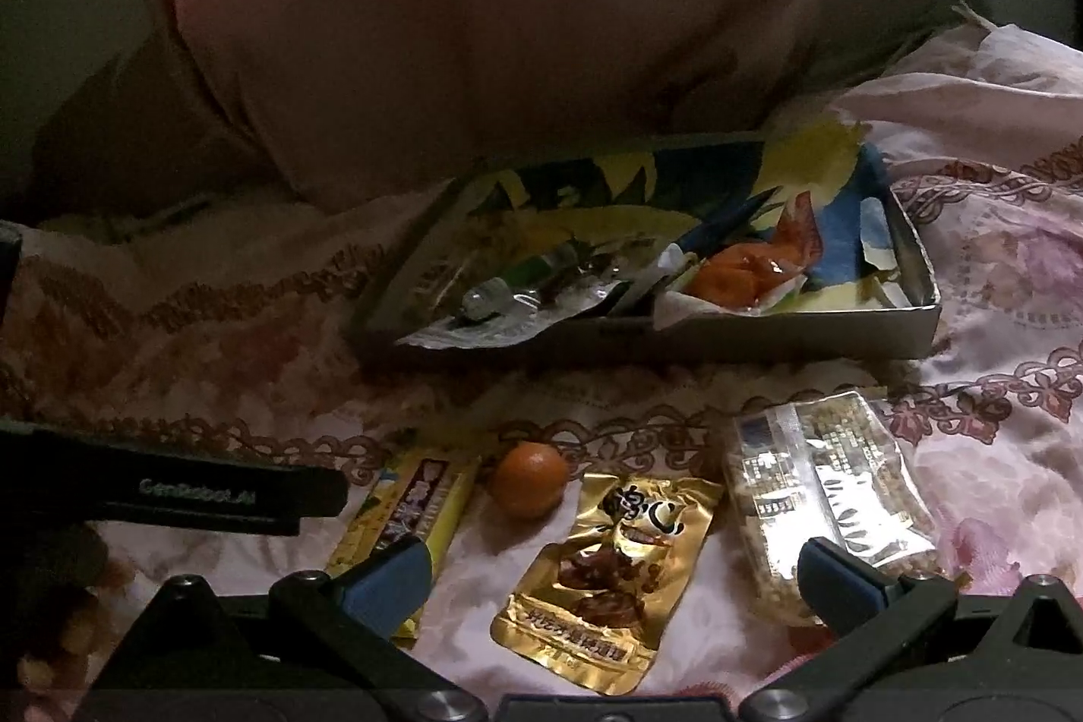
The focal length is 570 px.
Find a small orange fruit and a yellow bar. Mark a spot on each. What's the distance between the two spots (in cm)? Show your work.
Small orange fruit: pixel (530, 480), depth ≈ 23.8 cm
Yellow bar: pixel (415, 512), depth ≈ 24.0 cm
Difference across the image ≈ 5.6 cm
Depth difference = 24.0 - 23.8 = 0.2 cm
Total distance = sqrt(difference across the image^2 + depth difference^2) = sqrt(5.6^2 + 0.2^2) = 5.6 cm
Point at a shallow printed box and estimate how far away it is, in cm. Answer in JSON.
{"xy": [836, 334], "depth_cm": 26.9}
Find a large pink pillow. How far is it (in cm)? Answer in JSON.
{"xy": [494, 11], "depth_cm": 54.0}
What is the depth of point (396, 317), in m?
0.350
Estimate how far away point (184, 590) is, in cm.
7.0
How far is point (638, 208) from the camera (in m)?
0.435
